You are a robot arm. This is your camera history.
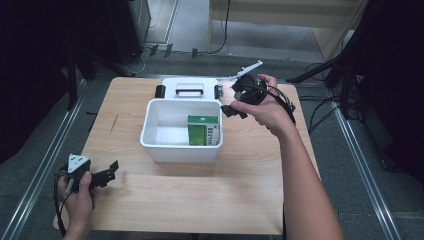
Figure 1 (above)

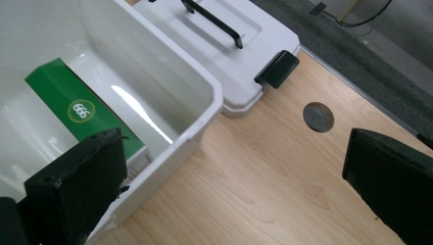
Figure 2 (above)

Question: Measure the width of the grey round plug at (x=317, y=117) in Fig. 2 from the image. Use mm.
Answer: 47

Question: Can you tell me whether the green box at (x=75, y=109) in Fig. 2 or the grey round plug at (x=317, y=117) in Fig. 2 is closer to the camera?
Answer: green box

